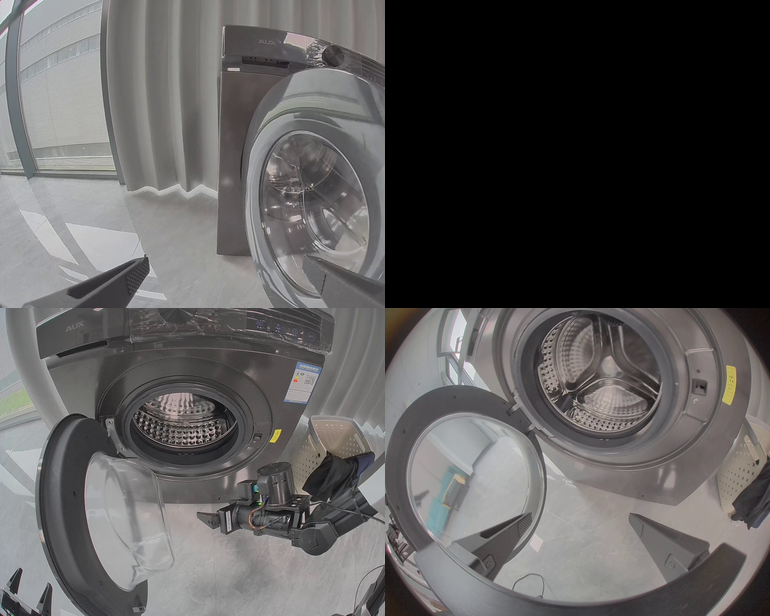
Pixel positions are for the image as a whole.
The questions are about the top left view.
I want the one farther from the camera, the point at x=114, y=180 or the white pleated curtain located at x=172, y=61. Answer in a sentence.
Measured from the camera, the farther of the point at x=114, y=180 and the white pleated curtain located at x=172, y=61 is the point at x=114, y=180.
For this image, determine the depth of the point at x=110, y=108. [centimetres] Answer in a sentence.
The distance between the lens and the point at x=110, y=108 is 99 cm.
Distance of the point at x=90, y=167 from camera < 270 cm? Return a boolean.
True
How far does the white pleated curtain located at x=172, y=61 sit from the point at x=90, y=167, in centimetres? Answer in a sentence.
The point at x=90, y=167 and the white pleated curtain located at x=172, y=61 sit about 127 cm from each other.
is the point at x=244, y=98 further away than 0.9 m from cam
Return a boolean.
False
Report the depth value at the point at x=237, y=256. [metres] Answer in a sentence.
The point at x=237, y=256 lies at roughly 0.63 m from the camera.
